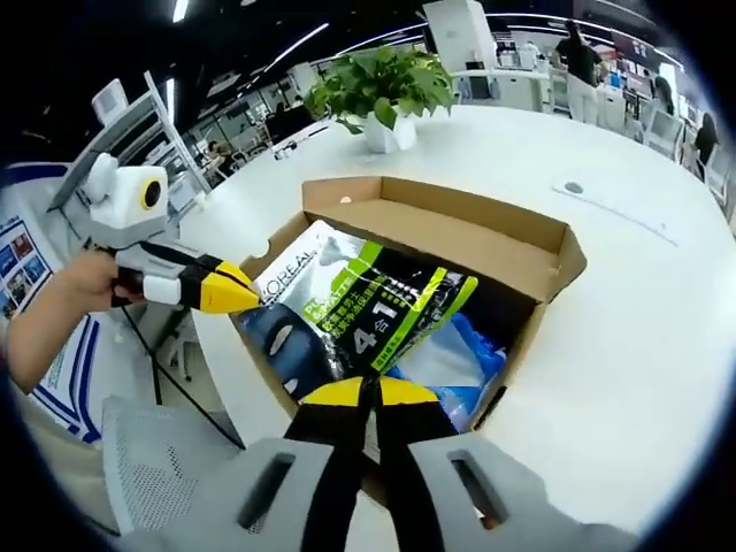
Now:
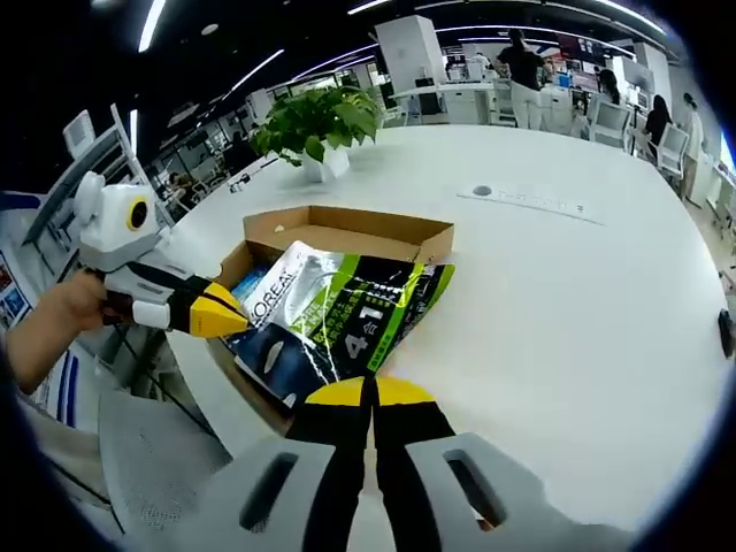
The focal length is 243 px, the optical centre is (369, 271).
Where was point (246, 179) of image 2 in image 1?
[293, 146]
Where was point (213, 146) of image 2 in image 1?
[254, 117]
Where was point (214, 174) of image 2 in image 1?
[255, 143]
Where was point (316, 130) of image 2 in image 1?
[385, 94]
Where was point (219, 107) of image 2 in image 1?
[261, 78]
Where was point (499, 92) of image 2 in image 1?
[555, 83]
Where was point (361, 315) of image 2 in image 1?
moved
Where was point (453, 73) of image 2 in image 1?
[504, 59]
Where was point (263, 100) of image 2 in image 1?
[307, 74]
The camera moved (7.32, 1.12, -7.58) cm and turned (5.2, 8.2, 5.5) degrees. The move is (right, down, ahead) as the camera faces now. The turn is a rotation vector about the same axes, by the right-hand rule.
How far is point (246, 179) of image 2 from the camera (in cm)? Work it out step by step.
Same point in image 1: (293, 146)
Lens distortion: too large to triangulate
Depth ≈ 110.8 cm
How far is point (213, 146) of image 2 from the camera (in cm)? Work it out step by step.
Same point in image 1: (254, 117)
Lens distortion: too large to triangulate
Depth ≈ 477.4 cm
